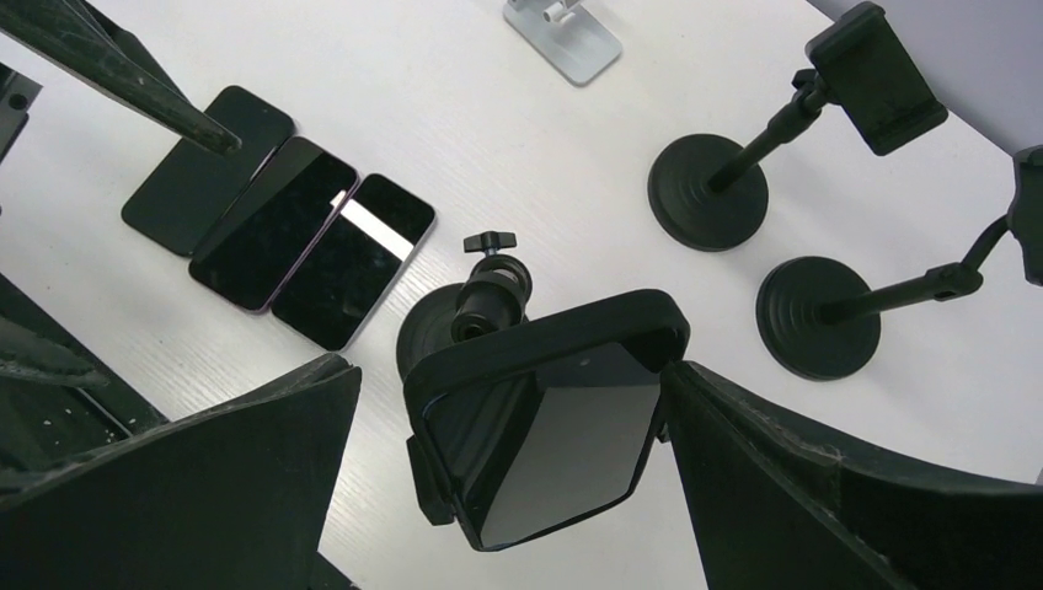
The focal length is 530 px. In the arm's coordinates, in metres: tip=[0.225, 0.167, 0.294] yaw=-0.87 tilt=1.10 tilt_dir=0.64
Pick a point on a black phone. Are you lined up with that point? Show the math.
Black phone: at (258, 242)
Going straight down, the gripper lands at: (508, 357)
Offset right in the image: about -0.177 m
Offset up in the image: about 0.119 m
Image right, in the arm's axes = (cos(yaw), sin(yaw)) = (cos(-0.87), sin(-0.87)) = (0.645, -0.764)
Image up, in the arm's axes = (-sin(yaw), cos(yaw)) = (0.764, 0.645)
Move = offset right * image right + offset up * image up = -0.177 * (0.645, -0.764) + 0.119 * (0.764, 0.645) = (-0.023, 0.212) m
Target = tip + move = (0.225, 0.167) + (-0.023, 0.212) = (0.202, 0.379) m
Distance to move = sqrt((-0.023)^2 + 0.212^2) = 0.213 m
Lined up (within 0.02 m)? 0.213 >= 0.02, so no
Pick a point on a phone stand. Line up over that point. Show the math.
Phone stand: at (707, 184)
Going straight down, the gripper lands at: (508, 357)
Offset right in the image: about 0.203 m
Offset up in the image: about 0.186 m
Image right, in the arm's axes = (cos(yaw), sin(yaw)) = (cos(-0.87), sin(-0.87)) = (0.645, -0.764)
Image up, in the arm's axes = (-sin(yaw), cos(yaw)) = (0.764, 0.645)
Move = offset right * image right + offset up * image up = 0.203 * (0.645, -0.764) + 0.186 * (0.764, 0.645) = (0.273, -0.035) m
Target = tip + move = (0.225, 0.167) + (0.273, -0.035) = (0.498, 0.132) m
Distance to move = sqrt(0.273^2 + (-0.035)^2) = 0.275 m
Already lined up (within 0.02 m)? 0.275 >= 0.02, so no
